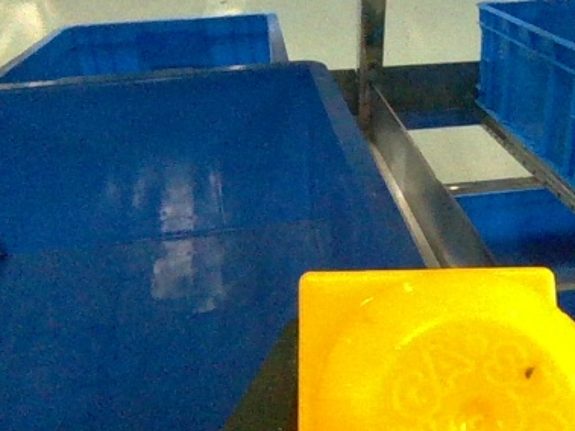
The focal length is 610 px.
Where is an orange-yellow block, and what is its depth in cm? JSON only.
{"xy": [458, 424], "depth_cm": 6.1}
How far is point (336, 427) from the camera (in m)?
0.065
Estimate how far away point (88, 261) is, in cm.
58.7
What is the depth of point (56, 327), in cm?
51.7
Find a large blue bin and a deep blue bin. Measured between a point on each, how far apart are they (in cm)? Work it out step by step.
Large blue bin: at (131, 47), depth ≈ 93.5 cm
Deep blue bin: at (81, 252), depth ≈ 59.9 cm
Difference across the image ≈ 29.8 cm
Depth difference = 93.5 - 59.9 = 33.6 cm
Total distance = sqrt(difference across the image^2 + depth difference^2) = sqrt(29.8^2 + 33.6^2) = 44.9 cm
